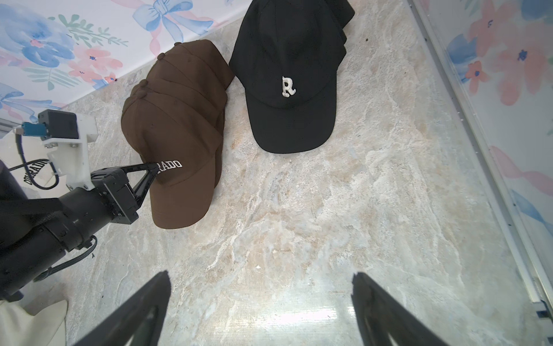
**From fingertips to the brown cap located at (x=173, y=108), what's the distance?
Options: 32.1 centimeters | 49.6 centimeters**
32.1 centimeters

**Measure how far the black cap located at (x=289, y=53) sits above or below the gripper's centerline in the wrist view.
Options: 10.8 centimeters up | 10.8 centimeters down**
10.8 centimeters up

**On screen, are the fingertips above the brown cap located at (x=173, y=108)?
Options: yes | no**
no

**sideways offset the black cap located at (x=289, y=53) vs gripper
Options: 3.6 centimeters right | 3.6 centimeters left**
3.6 centimeters right

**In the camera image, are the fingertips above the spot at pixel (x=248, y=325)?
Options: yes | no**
yes

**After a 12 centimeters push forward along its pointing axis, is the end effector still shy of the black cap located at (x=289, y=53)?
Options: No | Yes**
Yes

